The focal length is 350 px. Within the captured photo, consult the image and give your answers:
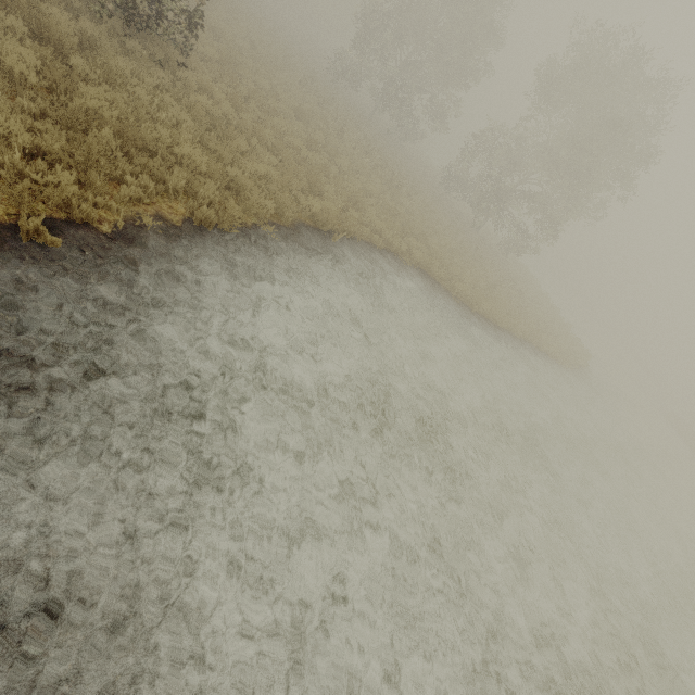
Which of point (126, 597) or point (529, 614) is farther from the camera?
point (529, 614)

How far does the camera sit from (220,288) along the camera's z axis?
21.0ft

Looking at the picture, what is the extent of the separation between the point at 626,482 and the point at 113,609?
18705mm

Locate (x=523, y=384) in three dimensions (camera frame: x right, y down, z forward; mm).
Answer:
(7205, 1530, 14188)

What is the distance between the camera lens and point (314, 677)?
372 cm

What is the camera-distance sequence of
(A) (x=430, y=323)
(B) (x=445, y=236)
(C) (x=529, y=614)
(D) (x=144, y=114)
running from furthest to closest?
(B) (x=445, y=236) > (A) (x=430, y=323) > (D) (x=144, y=114) > (C) (x=529, y=614)

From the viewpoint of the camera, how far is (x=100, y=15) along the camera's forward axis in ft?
29.6

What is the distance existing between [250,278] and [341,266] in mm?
3661

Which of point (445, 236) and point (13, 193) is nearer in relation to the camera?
point (13, 193)

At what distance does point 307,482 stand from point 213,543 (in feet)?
5.09

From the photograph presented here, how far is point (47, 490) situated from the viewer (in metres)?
3.27

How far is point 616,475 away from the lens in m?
14.7

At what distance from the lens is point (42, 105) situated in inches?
230

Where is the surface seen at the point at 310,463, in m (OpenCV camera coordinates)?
(-0.58, 1.78, 5.36)

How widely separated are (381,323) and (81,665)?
8208 mm

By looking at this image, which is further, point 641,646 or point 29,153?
point 641,646

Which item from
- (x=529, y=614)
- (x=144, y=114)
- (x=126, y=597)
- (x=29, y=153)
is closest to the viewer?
(x=126, y=597)

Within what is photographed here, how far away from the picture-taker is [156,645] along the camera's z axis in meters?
3.11

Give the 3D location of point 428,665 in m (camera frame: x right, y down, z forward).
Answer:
(1.07, 4.18, 4.58)

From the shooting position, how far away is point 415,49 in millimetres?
28328

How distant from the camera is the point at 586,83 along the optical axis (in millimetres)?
21672

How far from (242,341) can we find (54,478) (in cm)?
313
